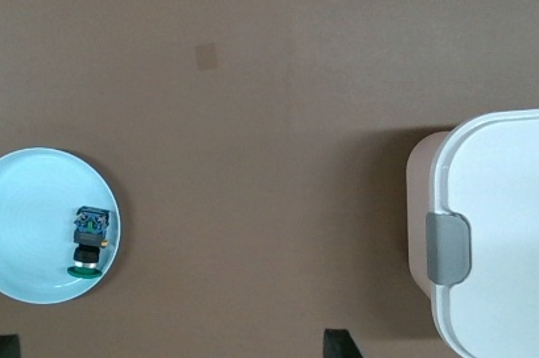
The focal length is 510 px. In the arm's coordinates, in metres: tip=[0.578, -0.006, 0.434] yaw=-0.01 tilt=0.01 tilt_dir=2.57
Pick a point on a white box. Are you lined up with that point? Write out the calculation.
White box: at (521, 259)
Going straight down, the gripper lands at: (202, 170)
Gap right in the picture ≈ 0.286 m
Gap up in the picture ≈ -0.066 m
Picture right, in the arm's axes = (cos(yaw), sin(yaw)) = (cos(-0.01), sin(-0.01)) = (1.000, -0.010)
Picture up, in the arm's axes = (-sin(yaw), cos(yaw)) = (0.010, 1.000)
Move = gap right × picture right + gap up × picture up = 0.286 × (1.000, -0.010) + (-0.066) × (0.010, 1.000) = (0.285, -0.069) m
Goal = tip + move = (0.578, -0.006) + (0.285, -0.069) = (0.863, -0.075) m
Distance to move = √(0.285² + (-0.069)²) = 0.293 m
Lined up (within 0.02 m)? 0.293 ≥ 0.02, so no
